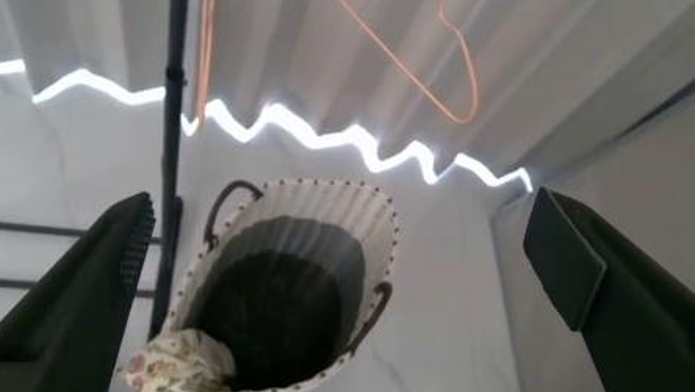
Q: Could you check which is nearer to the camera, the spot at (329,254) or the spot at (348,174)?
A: spot at (329,254)
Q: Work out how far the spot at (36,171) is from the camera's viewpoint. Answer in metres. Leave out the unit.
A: 1.25
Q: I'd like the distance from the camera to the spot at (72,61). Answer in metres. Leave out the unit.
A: 1.34
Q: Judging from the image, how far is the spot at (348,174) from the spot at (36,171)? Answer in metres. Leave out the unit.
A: 0.87
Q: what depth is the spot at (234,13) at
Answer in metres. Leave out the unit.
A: 1.18
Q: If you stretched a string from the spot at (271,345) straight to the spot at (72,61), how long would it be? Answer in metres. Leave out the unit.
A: 0.94
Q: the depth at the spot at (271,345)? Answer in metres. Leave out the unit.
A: 1.26
